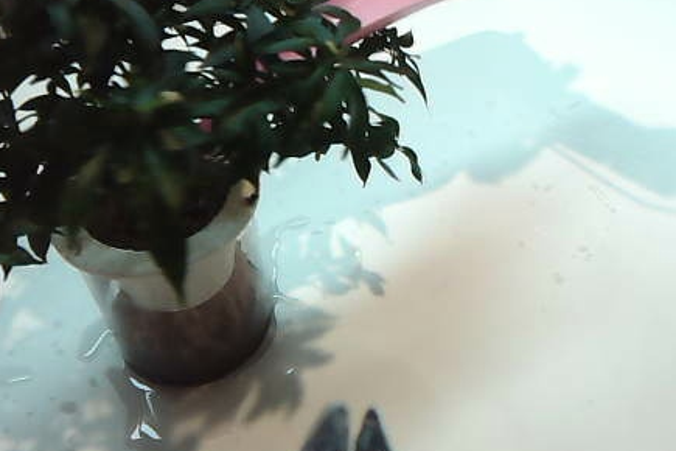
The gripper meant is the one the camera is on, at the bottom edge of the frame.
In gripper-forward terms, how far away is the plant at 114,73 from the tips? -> 15.2 cm
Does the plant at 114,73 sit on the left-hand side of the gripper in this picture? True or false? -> true
